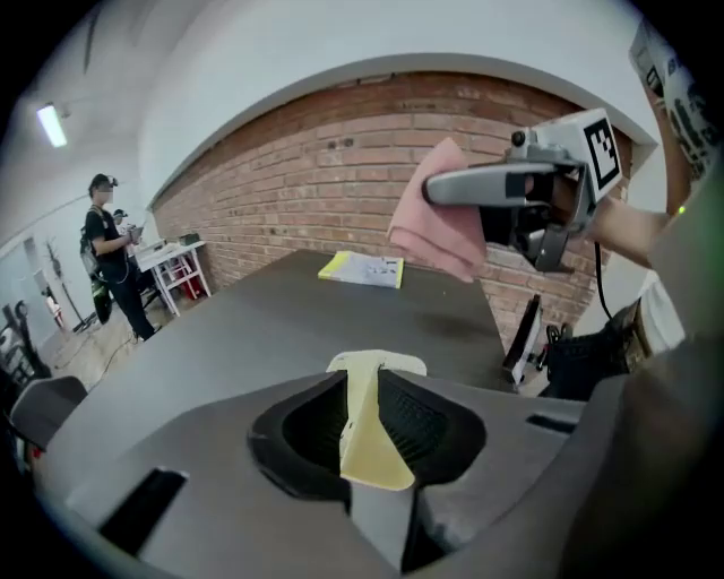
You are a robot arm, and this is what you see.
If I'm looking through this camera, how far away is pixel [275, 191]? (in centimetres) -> Approximately 71.6 cm
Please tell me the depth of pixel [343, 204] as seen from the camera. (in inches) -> Approximately 24.9 in
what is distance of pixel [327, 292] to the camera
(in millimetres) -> Approximately 480 mm
